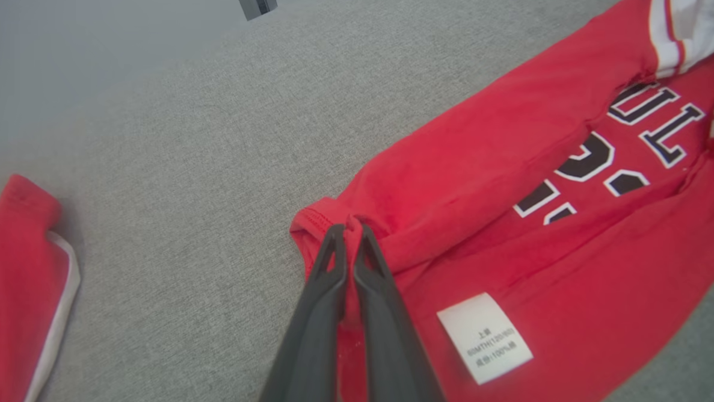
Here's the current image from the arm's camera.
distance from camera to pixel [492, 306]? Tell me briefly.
The camera sees pixel [492, 306] at a depth of 13.1 cm.

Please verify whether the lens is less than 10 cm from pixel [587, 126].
No

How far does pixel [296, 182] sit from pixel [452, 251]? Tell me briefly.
The Euclidean distance from pixel [452, 251] to pixel [296, 182] measures 10.2 cm.

